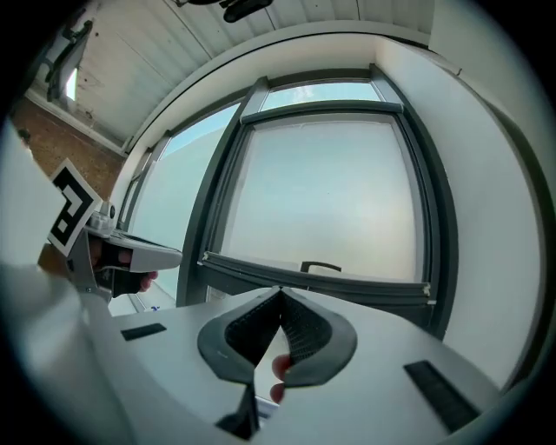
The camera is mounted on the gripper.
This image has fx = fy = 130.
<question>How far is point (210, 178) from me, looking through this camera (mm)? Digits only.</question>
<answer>539</answer>
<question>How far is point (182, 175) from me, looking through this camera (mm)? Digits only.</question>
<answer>856</answer>
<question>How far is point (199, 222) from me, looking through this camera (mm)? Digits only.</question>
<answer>495</answer>
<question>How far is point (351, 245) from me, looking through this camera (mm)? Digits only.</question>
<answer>396</answer>
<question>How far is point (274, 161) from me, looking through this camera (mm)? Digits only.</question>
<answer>592</answer>
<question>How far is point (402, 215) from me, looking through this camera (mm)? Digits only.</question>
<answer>359</answer>
